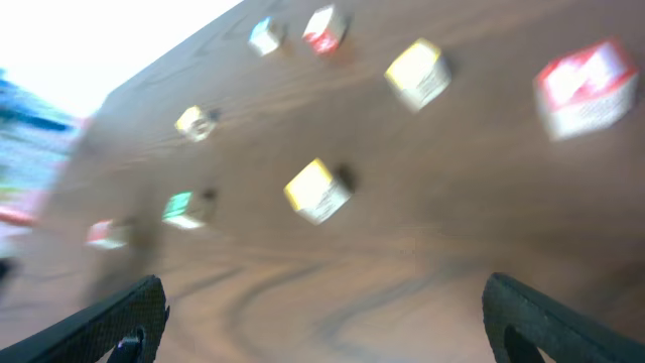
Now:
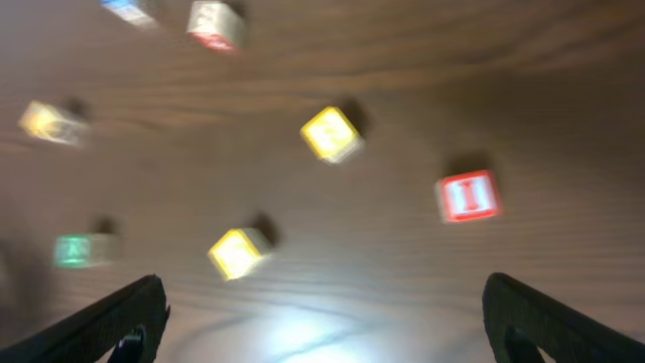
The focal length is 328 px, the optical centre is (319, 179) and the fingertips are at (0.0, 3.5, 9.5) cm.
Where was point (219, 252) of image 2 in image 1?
[292, 185]
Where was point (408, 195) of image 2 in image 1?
[504, 116]
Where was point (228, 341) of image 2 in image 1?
[288, 297]
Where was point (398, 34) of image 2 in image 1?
out of view
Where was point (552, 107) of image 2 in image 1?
out of view
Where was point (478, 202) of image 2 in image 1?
[595, 72]
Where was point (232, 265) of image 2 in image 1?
[304, 194]
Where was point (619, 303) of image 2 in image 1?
out of view
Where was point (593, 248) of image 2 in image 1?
out of view
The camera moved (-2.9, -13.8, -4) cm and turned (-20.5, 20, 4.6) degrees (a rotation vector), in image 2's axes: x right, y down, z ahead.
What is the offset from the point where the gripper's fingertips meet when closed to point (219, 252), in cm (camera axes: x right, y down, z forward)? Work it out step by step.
In image 1: (292, 185)
Lens distortion: small
Corrected for the turn = (292, 185) rotated by (20.5, -20, -4.6) degrees = (156, 64)
Parallax in y = 64 - 252 = -188 px
Pixels from centre = 64 - 179 = -115 px
Depth = (focal length * move down - pixels from centre * move ahead) / parallax = (328 * (-13.8) - (-115) * (-4)) / (-188) = (-4526.4 - 460) / (-188) = -4986.4 / (-188) = 26.5 cm
Right of the camera = (x - centre x) * depth / focal length = (219 - 319) * 26.5 / 328 = -8.1 cm
Down from the camera = (y - centre y) * depth / focal length = (252 - 179) * 26.5 / 328 = 5.9 cm
From the fingertips = (right, down, depth) - fingertips = (-8.1, 5.9, 26.5) - (0.0, 3.5, 9.5) = (-8.1, 2.4, 17.0) cm
Is that point where the fingertips would close? no
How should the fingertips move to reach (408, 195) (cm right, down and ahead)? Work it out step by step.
In image 1: (504, 116)
Lens distortion: small
Corrected for the turn = (504, 116) rotated by (20.5, -20, -4.6) degrees = (378, -15)
Parallax in y = -15 - 195 = -210 px
Pixels from centre = -15 - 179 = -194 px
Depth = (focal length * move down - pixels from centre * move ahead) / parallax = (328 * (-13.8) - (-194) * (-4)) / (-210) = (-4526.4 - 776) / (-210) = -5302.4 / (-210) = 25.2 cm
Right of the camera = (x - centre x) * depth / focal length = (408 - 319) * 25.2 / 328 = 6.8 cm
Down from the camera = (y - centre y) * depth / focal length = (195 - 179) * 25.2 / 328 = 1.2 cm
From the fingertips = (right, down, depth) - fingertips = (6.8, 1.2, 25.2) - (0.0, 3.5, 9.5) = (6.8, -2.3, 15.7) cm
Is that point where the fingertips would close? no
